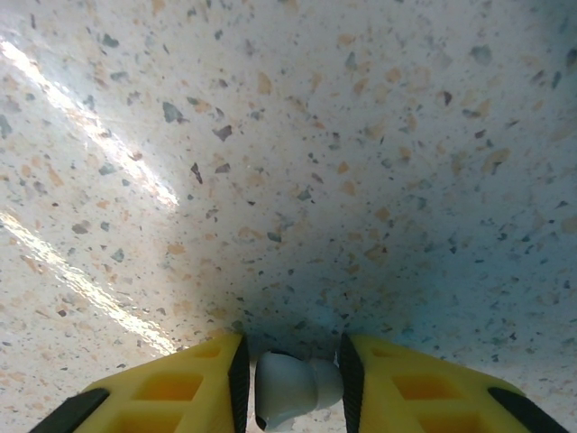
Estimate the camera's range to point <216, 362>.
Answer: 73 millimeters.
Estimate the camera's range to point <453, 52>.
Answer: 58 millimeters.
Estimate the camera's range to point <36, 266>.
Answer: 81 millimeters.
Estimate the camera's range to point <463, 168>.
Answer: 68 millimeters.
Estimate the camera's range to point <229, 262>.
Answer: 79 millimeters.
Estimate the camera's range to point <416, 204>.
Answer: 72 millimeters.
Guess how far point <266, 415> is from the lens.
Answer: Its depth is about 81 millimeters.
